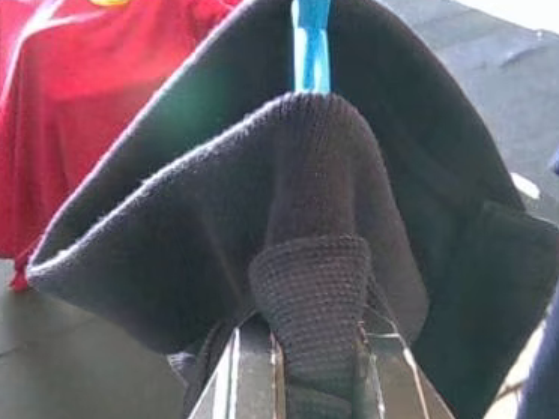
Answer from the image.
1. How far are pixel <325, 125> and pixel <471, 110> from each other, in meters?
0.069 m
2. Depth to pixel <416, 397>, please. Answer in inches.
2.9 in
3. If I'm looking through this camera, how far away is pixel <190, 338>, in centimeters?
12.5 cm
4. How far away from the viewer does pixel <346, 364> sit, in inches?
3.2 in
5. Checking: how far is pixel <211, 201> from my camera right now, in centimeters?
10.5 cm
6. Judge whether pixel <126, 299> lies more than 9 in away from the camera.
no
